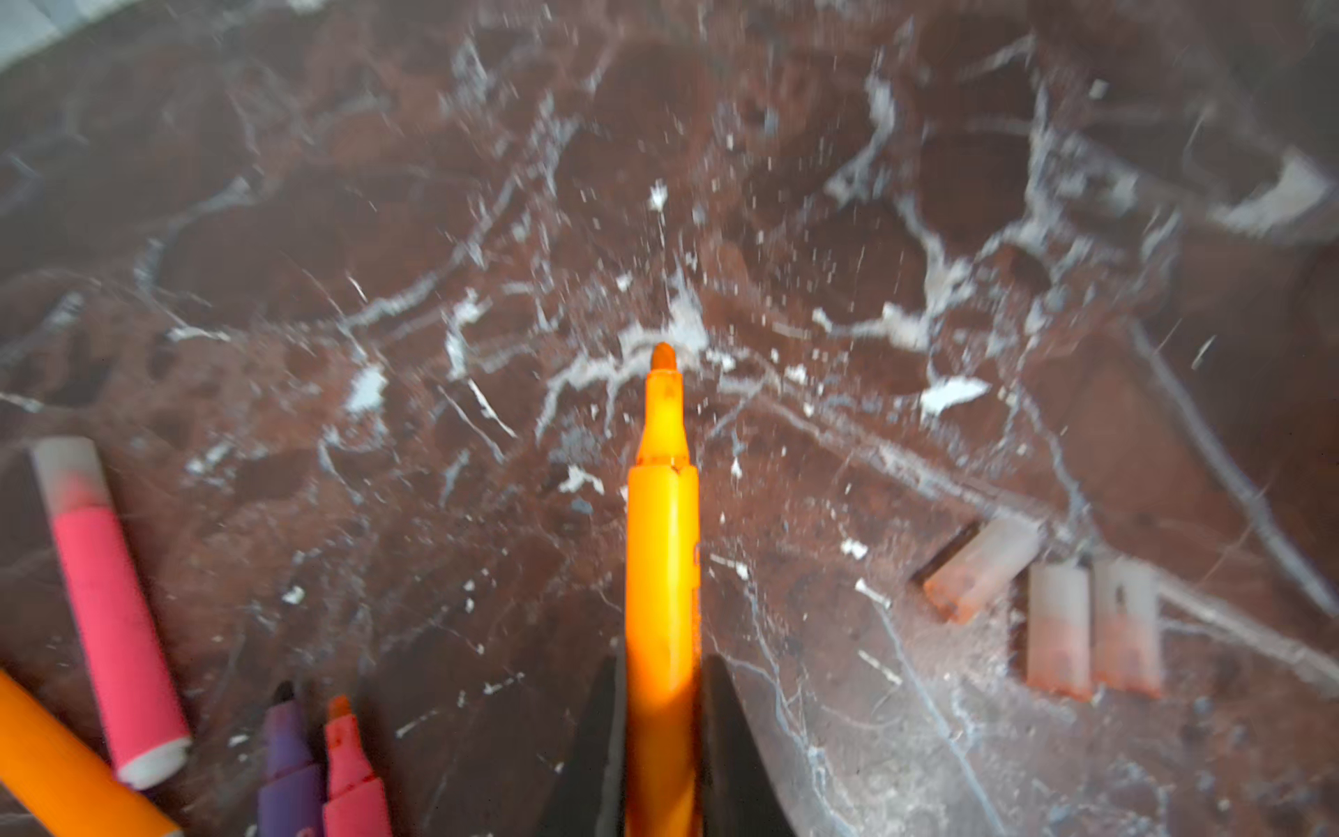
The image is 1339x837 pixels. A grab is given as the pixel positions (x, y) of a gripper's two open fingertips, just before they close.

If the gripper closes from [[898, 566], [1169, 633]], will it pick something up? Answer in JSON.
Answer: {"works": true}

